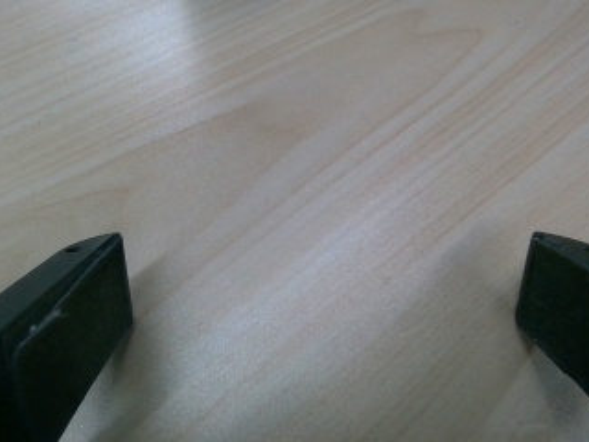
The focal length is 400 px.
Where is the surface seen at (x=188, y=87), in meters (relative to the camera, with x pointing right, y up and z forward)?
(-0.035, 0.044, 0.131)

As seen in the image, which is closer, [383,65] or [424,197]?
[424,197]

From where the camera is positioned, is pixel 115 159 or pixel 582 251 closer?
pixel 582 251

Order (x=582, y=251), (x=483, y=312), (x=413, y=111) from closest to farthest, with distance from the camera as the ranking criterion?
(x=582, y=251) → (x=483, y=312) → (x=413, y=111)

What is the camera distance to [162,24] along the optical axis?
144 millimetres

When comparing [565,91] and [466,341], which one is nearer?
[466,341]

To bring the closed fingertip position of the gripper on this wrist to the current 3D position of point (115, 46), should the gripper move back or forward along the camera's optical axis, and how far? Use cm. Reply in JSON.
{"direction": "forward", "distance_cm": 2.5}

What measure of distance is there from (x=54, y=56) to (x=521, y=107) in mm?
158

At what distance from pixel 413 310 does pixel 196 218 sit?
0.062 meters

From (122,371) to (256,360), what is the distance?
0.032m

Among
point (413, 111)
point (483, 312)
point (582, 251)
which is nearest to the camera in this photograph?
point (582, 251)

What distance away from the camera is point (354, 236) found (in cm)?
10.8

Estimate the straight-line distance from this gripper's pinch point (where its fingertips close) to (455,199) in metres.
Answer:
0.041

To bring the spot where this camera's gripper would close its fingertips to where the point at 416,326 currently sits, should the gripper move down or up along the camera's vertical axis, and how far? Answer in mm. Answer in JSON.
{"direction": "down", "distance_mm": 18}

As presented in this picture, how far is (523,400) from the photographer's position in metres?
0.091

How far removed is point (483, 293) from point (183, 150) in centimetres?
9.2

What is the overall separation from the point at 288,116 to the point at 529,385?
9.6 cm

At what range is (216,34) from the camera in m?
0.142

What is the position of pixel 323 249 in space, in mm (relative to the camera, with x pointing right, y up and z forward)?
(7, -8, 106)

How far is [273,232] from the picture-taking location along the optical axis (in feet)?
0.354

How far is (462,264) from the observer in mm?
105

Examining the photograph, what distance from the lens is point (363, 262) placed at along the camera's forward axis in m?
0.105

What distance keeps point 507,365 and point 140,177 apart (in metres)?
0.107

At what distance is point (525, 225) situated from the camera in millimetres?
111

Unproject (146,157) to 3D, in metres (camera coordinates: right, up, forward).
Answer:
(-0.044, 0.019, 0.118)

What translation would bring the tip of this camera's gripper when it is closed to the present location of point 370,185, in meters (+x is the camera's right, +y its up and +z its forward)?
(0.015, 0.018, 0.002)

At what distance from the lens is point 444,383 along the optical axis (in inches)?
3.62
